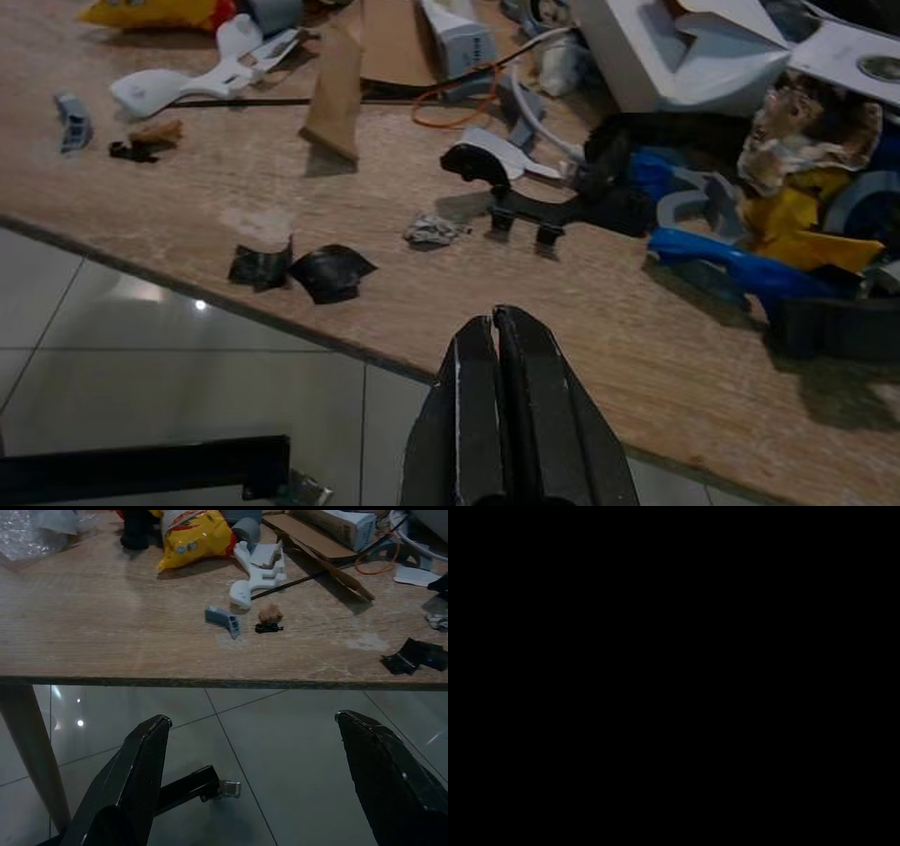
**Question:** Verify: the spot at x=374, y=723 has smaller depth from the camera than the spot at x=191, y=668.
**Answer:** yep

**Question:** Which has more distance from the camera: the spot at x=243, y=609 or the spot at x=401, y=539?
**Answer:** spot at x=401, y=539

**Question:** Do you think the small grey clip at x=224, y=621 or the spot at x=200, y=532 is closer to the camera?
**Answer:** small grey clip at x=224, y=621

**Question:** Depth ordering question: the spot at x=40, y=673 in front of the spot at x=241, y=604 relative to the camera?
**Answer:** yep

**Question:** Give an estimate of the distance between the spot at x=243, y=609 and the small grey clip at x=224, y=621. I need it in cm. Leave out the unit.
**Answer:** 2.8

